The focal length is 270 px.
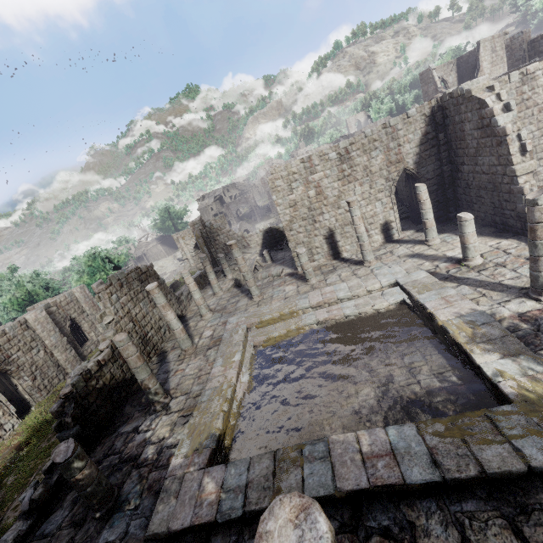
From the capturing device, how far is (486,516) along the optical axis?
457 centimetres

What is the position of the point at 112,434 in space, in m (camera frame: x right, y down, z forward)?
(-6.09, 6.26, 10.40)

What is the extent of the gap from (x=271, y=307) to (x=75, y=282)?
90.9 ft

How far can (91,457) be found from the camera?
971 centimetres

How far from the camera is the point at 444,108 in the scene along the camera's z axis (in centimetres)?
1470

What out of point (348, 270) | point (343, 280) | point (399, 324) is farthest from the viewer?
point (348, 270)

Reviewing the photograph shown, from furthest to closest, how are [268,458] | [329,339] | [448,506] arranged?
[329,339], [268,458], [448,506]

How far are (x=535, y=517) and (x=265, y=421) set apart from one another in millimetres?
6200

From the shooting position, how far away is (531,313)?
8039 millimetres

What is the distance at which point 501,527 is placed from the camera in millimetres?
4406

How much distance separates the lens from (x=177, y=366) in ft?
43.2

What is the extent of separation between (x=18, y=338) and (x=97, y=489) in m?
18.6

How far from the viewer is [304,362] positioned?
34.2ft

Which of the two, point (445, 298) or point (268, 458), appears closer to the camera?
point (268, 458)

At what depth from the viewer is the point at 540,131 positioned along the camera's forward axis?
1526 cm

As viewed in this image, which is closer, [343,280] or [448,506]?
[448,506]

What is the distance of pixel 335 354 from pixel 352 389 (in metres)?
1.85

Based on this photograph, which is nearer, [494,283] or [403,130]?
[494,283]

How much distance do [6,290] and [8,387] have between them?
728 inches

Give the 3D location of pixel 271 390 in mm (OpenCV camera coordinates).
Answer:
(-15, 4298, 9789)

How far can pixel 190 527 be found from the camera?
6043 millimetres

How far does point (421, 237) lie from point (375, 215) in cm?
298

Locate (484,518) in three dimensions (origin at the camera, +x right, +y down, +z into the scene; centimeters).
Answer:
(358, 415, 455)
